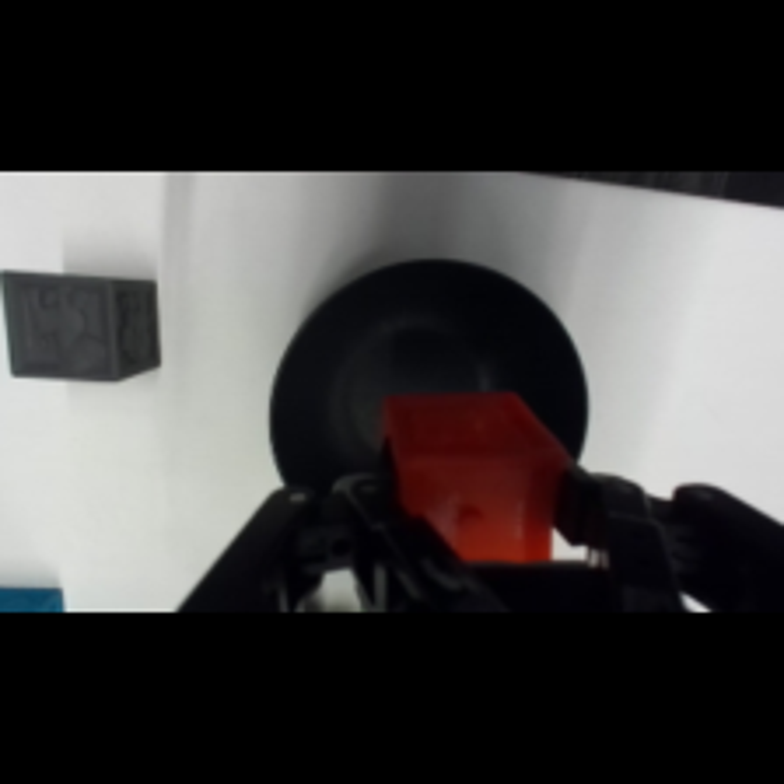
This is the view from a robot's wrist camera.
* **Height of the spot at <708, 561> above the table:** 0.191 meters.
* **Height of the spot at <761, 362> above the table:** 0.000 meters.
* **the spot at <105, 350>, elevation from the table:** 0.049 meters.
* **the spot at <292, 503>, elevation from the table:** 0.183 meters.
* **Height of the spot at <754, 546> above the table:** 0.200 meters.
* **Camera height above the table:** 0.282 meters.
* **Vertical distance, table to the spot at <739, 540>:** 0.197 meters.
